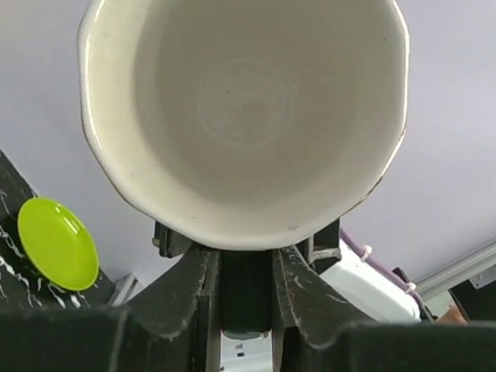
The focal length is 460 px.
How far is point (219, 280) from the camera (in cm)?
12.5
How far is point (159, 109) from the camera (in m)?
0.121
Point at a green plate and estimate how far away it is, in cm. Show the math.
Pixel: (57, 243)
Edges: (24, 202), (90, 284)
Apparent size = √((90 - 24)² + (284 - 202)²) = 105 px
True size ≈ 15.0 cm
Distance from the camera = focal length · true size / apparent size = 460 · 15.0 / 105 = 65.7 cm
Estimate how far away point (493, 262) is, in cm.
78.7
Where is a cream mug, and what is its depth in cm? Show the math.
Pixel: (244, 39)
Edges: (81, 76), (406, 76)
Apparent size = 406 - 81 = 325 px
True size ≈ 7.9 cm
Distance from the camera = focal length · true size / apparent size = 460 · 7.9 / 325 = 11.2 cm
